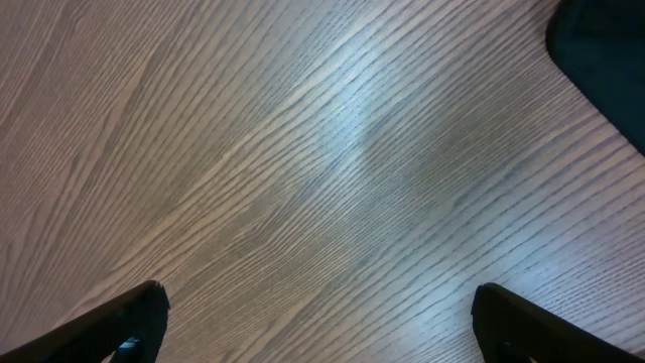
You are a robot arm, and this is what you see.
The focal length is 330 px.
(1) Required end-effector translation to the dark fabric @ column 597, row 26?
Solution: right 18.2 cm, up 7.5 cm and forward 16.6 cm
